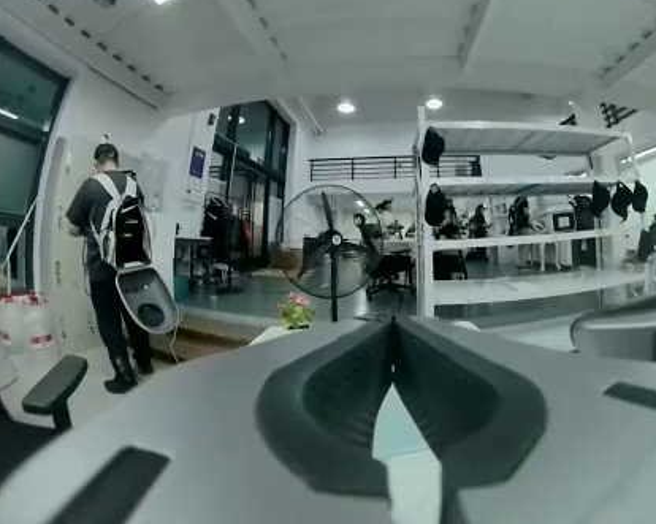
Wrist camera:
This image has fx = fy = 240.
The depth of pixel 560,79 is 50.6 in.
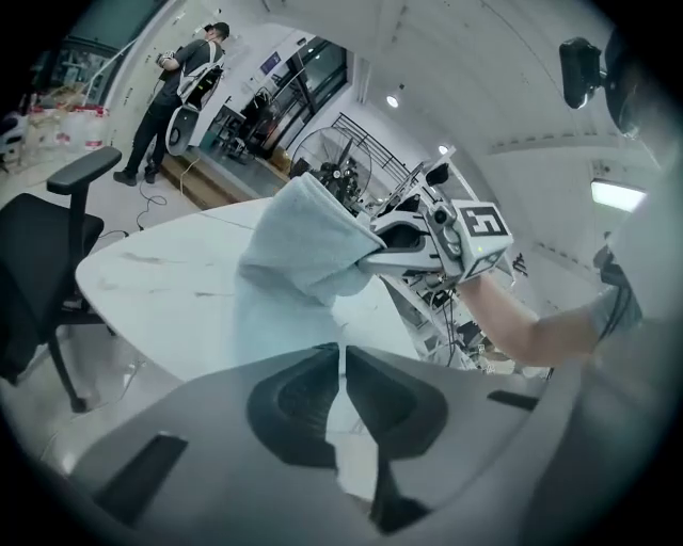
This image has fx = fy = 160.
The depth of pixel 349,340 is 12.1 in.
